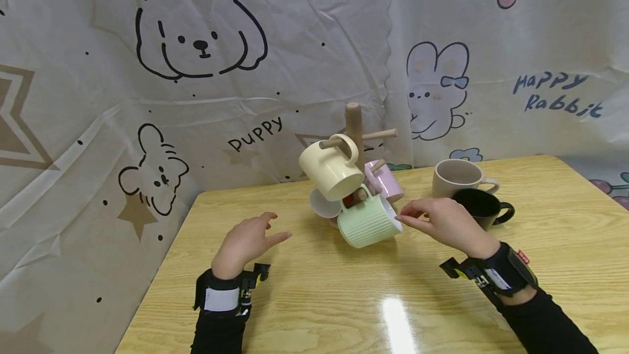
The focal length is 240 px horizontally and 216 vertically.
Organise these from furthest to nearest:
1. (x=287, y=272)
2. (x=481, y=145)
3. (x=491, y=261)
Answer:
(x=481, y=145) > (x=287, y=272) > (x=491, y=261)

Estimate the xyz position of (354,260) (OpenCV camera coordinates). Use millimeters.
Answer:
(71, 188, 498)

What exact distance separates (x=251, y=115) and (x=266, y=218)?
0.27 metres

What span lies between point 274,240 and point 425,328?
28.7cm

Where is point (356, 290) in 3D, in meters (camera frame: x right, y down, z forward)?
(0.067, 0.233, 0.453)

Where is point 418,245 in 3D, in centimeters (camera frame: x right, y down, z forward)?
(19.9, 15.4, 49.6)

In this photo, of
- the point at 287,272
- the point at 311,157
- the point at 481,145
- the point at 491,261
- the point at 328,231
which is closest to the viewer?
the point at 491,261

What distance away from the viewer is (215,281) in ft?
1.04

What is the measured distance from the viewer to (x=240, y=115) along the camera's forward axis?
54.3 centimetres

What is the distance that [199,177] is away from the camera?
0.69m

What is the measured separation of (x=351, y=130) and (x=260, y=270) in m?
0.28

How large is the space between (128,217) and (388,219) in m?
0.50

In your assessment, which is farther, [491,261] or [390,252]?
[390,252]

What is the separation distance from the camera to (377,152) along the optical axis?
2.119 feet

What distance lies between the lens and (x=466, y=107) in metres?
0.56

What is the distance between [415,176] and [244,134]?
1.510 ft

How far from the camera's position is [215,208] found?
0.67 metres

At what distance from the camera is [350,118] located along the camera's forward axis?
381 millimetres

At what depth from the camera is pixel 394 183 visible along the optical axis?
0.53 m

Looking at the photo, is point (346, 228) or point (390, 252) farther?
point (390, 252)

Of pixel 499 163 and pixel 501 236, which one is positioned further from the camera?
pixel 499 163

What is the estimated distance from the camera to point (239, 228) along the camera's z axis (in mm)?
381

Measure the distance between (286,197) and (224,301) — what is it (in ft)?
1.21
